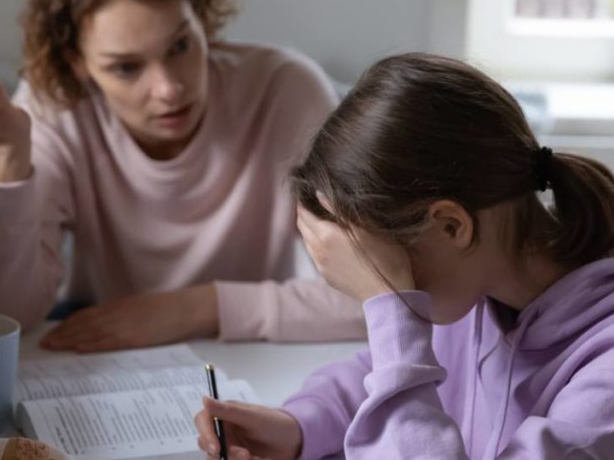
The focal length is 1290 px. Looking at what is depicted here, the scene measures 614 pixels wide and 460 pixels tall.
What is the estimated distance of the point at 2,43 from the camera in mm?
2261

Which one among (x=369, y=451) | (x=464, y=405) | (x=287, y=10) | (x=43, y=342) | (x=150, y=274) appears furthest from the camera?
(x=287, y=10)

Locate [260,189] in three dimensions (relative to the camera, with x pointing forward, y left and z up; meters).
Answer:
(1.89, 0.07, 0.06)

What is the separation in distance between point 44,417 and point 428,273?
0.44 meters

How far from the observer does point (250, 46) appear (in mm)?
1956

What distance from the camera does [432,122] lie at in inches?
42.3

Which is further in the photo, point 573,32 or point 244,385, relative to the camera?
point 573,32

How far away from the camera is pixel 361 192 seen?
1088mm

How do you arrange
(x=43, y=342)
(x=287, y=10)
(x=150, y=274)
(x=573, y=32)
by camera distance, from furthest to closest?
1. (x=573, y=32)
2. (x=287, y=10)
3. (x=150, y=274)
4. (x=43, y=342)

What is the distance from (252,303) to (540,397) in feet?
1.91

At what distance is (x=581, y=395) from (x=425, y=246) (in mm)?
197

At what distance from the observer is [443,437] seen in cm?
103

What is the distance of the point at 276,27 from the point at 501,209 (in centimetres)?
129

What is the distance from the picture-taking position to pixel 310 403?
130 centimetres

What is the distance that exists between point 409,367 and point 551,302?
0.52ft

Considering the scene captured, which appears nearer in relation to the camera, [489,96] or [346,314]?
[489,96]

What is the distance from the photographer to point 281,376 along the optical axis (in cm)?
151

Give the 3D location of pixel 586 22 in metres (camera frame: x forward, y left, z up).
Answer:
(2.89, -0.62, 0.46)

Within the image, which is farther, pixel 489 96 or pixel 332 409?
pixel 332 409

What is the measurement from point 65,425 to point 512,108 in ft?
1.82

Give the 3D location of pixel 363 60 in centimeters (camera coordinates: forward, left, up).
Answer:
(238, -10, 31)

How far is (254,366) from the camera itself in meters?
1.54

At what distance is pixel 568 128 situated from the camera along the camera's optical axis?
260cm
